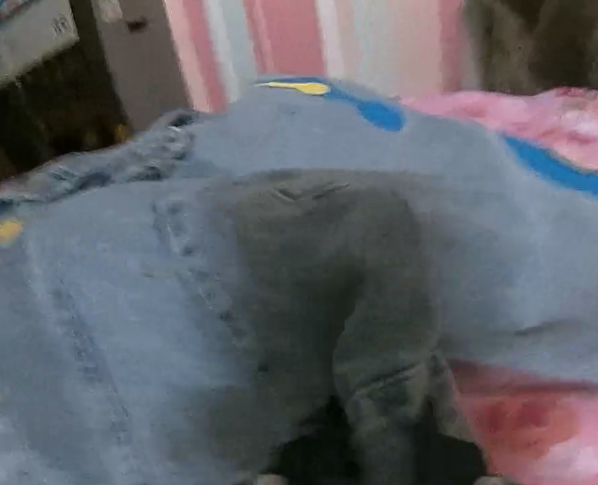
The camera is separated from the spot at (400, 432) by 10 cm.
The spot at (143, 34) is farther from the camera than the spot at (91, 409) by 58 cm.
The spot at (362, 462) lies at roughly 10 cm from the camera.
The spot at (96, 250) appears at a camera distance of 16 cm.
